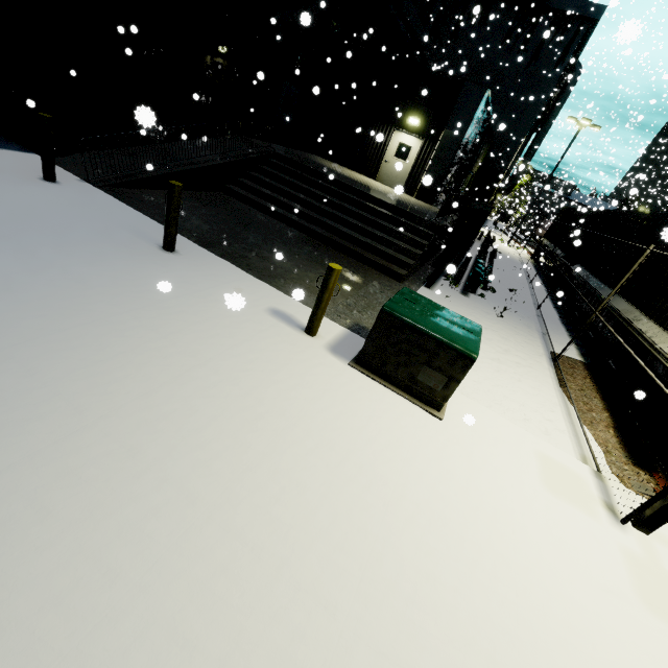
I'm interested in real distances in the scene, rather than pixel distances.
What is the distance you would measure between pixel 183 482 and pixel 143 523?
378 mm

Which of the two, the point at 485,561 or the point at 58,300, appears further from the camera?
the point at 58,300

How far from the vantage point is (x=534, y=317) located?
11.7 metres

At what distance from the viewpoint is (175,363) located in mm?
3709

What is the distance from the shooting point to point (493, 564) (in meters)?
3.02

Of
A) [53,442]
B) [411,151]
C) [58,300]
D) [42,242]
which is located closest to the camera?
[53,442]

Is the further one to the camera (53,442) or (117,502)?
(53,442)

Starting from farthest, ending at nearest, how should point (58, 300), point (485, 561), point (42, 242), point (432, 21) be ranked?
point (432, 21) → point (42, 242) → point (58, 300) → point (485, 561)

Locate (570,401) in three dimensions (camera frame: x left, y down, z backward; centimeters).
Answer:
(-488, 139, -690)

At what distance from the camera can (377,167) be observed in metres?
17.1

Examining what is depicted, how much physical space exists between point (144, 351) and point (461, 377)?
3.81 m

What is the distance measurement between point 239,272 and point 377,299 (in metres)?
3.16

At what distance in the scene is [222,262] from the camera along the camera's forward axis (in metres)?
6.30

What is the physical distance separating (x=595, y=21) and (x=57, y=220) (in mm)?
34306

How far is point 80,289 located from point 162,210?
4190 millimetres

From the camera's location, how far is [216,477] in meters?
2.80

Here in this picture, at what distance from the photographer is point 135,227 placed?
6.27 meters

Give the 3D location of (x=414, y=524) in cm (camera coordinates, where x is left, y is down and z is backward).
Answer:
(-75, 176, -308)

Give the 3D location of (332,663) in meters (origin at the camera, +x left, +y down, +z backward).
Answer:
(0.01, 2.03, -2.06)

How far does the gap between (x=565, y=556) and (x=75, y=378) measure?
507cm

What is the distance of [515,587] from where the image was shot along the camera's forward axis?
2900 millimetres

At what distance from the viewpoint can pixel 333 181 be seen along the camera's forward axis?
11.7 meters

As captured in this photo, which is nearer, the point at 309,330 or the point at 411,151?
the point at 309,330
